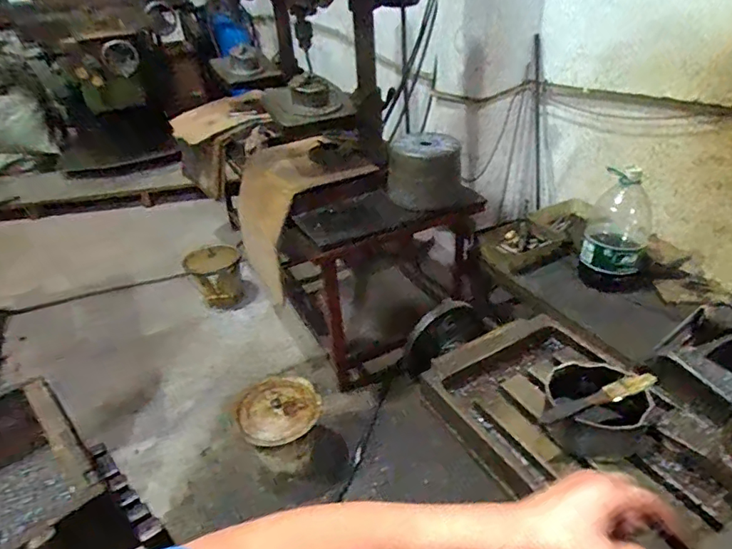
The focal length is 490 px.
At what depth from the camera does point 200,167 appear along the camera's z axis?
2.681m

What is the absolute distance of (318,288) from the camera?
2126 millimetres

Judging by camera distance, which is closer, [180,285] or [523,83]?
[523,83]

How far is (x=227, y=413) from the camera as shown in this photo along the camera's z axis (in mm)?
1702

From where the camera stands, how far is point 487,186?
2.289 m

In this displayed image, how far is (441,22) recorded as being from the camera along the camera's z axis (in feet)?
7.697

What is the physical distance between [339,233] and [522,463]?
1106 millimetres

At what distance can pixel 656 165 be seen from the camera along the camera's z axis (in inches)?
66.01

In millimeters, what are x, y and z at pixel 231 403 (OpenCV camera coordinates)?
(-479, 461, 1743)

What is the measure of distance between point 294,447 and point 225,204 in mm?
1756

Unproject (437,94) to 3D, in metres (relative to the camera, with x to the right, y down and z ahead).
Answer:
(0.357, -0.892, 2.408)

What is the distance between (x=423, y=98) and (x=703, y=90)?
1.480m

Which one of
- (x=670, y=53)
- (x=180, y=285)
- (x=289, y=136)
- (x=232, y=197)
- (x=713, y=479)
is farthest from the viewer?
(x=232, y=197)

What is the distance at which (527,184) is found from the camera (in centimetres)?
222.2

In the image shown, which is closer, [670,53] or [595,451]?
[595,451]

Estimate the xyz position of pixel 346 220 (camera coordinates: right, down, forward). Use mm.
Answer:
(-61, -172, 1558)

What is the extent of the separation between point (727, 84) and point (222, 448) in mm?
1928

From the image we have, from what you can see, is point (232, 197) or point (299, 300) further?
point (232, 197)

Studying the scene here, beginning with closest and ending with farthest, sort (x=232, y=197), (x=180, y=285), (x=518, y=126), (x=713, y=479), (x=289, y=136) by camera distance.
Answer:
(x=713, y=479)
(x=289, y=136)
(x=518, y=126)
(x=180, y=285)
(x=232, y=197)

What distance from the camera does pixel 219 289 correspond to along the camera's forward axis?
7.527 feet

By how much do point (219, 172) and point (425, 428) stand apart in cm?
166.9

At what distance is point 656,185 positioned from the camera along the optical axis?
5.598 ft

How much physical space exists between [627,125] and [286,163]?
1.357 m
